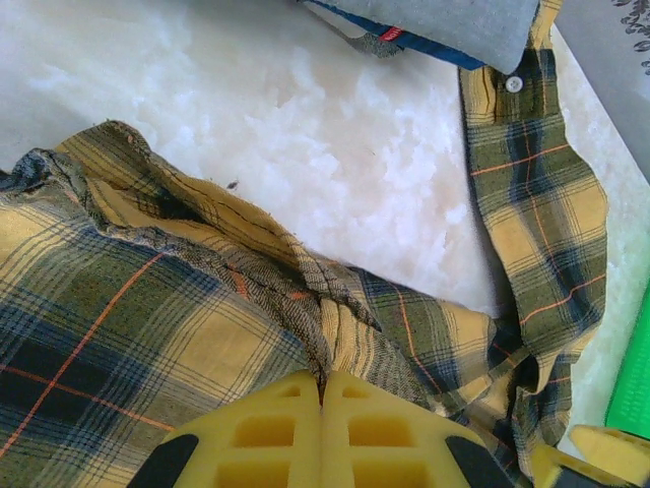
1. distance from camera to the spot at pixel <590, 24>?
0.385 m
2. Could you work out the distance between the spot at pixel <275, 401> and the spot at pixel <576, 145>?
0.465 m
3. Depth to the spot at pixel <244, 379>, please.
0.220 m
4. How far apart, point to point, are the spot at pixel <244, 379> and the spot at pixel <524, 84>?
0.308 m
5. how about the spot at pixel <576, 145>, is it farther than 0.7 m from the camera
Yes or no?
no
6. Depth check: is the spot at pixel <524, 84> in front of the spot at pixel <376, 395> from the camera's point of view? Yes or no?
no
